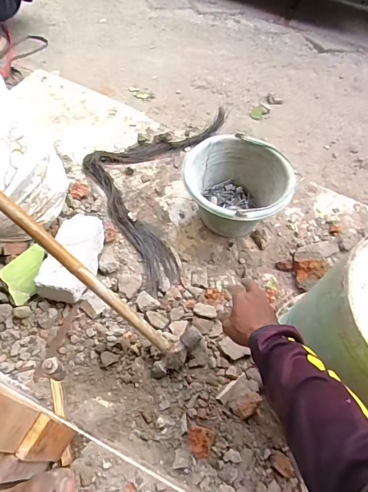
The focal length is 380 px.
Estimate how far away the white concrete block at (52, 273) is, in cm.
85.8
